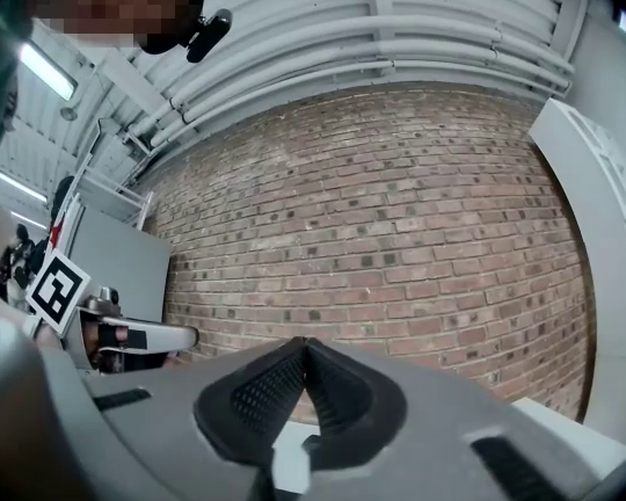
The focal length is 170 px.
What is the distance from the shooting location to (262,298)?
25.99 inches

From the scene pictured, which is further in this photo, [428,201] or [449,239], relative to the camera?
[428,201]

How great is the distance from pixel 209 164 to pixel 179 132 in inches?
20.19

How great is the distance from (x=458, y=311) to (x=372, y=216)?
1.490 ft

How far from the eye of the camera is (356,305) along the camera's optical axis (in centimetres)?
56.8

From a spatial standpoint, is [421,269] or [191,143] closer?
[421,269]

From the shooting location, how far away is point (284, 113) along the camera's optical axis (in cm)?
101.4

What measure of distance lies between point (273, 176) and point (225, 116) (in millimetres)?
966

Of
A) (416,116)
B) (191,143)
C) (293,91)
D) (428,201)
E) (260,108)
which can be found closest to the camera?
(428,201)

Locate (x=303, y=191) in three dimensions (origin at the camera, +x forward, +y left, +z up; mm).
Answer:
(759, 43, 264)

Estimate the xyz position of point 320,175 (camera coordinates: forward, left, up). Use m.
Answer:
(0.761, -0.036, 0.342)

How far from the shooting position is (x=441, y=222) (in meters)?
0.567

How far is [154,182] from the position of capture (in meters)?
1.314

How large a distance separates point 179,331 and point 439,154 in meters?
1.009

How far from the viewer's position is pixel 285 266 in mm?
675

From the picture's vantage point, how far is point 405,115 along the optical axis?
0.755m

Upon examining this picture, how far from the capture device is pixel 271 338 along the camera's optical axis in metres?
0.603

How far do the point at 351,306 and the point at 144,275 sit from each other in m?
0.947

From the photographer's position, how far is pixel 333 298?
1.948 feet

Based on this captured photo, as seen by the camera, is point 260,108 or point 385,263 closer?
point 385,263

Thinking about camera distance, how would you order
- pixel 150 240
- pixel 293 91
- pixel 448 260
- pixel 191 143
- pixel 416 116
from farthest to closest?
pixel 191 143 > pixel 293 91 > pixel 416 116 > pixel 150 240 > pixel 448 260

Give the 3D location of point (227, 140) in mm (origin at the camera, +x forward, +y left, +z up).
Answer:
(1091, 627, 819)
